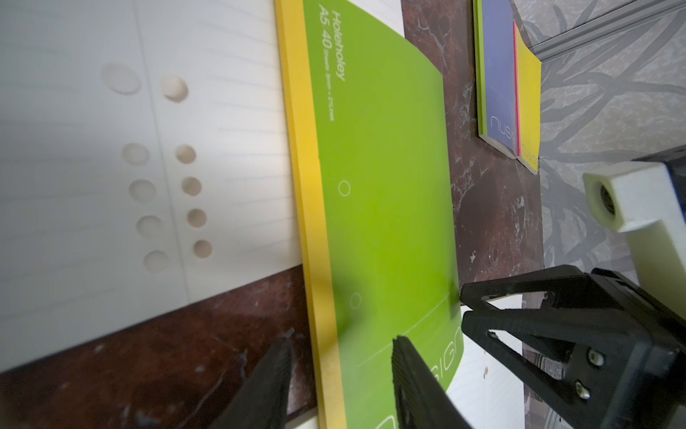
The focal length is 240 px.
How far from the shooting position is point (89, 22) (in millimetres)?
62

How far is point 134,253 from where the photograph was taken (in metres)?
0.066

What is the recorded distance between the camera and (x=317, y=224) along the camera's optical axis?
9.7cm

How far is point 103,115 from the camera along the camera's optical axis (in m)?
0.063

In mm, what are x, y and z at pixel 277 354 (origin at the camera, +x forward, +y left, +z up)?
(84, 22, -46)

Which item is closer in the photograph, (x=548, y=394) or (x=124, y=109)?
(x=124, y=109)

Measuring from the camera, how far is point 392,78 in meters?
0.138

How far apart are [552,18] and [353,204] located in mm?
704

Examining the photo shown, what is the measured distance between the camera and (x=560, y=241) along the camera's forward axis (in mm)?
561

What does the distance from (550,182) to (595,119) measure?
14.3 centimetres

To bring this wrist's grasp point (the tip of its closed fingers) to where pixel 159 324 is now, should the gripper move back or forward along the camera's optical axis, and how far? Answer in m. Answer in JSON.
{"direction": "back", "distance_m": 0.023}

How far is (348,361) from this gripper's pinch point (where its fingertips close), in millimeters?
13

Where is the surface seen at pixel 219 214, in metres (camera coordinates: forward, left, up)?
(0.081, 0.041, 0.000)

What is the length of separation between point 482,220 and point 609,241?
1.557 ft

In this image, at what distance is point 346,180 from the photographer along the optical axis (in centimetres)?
10.9

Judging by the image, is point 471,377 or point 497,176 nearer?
point 471,377

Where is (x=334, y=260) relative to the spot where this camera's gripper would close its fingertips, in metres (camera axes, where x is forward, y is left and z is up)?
(0.007, 0.003, 0.032)

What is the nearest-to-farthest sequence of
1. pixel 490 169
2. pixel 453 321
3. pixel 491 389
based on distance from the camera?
pixel 453 321 → pixel 491 389 → pixel 490 169

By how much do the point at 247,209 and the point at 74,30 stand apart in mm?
60

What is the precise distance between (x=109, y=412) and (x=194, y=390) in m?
0.020

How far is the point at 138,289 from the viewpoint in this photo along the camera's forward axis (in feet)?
0.218

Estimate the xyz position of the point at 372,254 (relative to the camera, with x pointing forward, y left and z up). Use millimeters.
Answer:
(118, -15, -19)

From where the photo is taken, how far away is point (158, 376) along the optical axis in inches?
2.80

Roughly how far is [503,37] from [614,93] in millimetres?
396

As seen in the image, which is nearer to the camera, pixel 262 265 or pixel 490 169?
pixel 262 265

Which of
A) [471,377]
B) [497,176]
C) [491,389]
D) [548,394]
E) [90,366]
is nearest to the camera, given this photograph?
[90,366]

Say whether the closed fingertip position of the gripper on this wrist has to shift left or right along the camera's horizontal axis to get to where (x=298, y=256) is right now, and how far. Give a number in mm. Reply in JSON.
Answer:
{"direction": "left", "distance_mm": 18}
